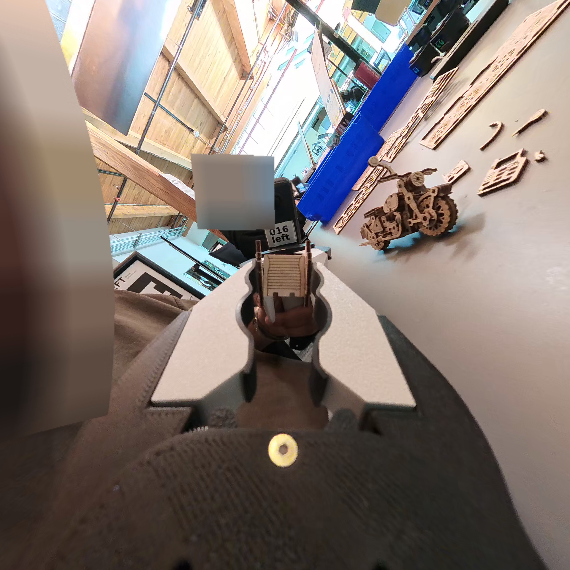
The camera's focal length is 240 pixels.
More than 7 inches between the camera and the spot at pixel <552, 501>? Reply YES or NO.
NO

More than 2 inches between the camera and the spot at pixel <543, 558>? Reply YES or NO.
YES

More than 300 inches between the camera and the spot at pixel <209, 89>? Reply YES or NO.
NO

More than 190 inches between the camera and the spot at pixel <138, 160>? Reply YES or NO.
NO

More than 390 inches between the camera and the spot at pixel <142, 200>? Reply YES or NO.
NO

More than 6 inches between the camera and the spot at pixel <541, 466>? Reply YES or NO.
NO

